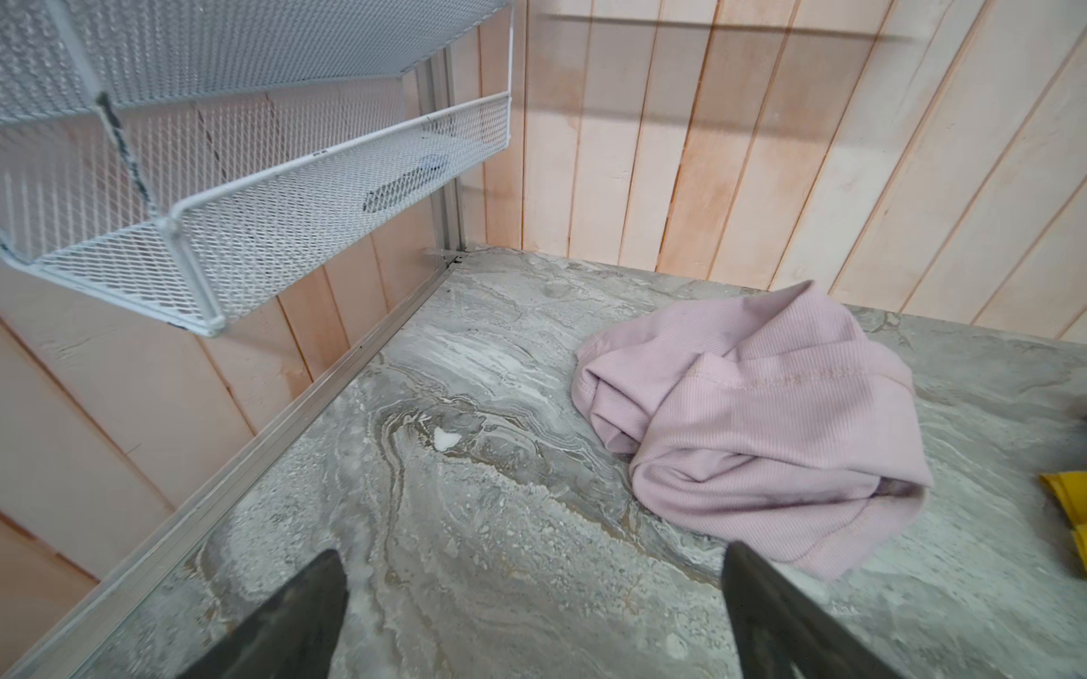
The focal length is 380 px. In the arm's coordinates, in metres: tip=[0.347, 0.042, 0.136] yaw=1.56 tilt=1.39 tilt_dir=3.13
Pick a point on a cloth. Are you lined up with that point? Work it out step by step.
Cloth: pixel (759, 434)
Going straight down, the gripper lands: below the picture
Offset right in the picture ≈ 0.124 m
Offset up in the picture ≈ 0.090 m
Picture right, in the arm's axes = (cos(yaw), sin(yaw)) = (cos(1.56), sin(1.56)) = (0.011, 1.000)
Picture up, in the arm's axes = (-sin(yaw), cos(yaw)) = (-1.000, 0.011)
Move = offset right × picture right + offset up × picture up = 0.124 × (0.011, 1.000) + 0.090 × (-1.000, 0.011) = (-0.089, 0.125) m
Target = tip + move = (0.347, 0.042) + (-0.089, 0.125) = (0.258, 0.167) m
Distance to move = √((-0.089)² + 0.125²) = 0.153 m
Lined up (within 0.02 m)? 0.153 ≥ 0.02, so no
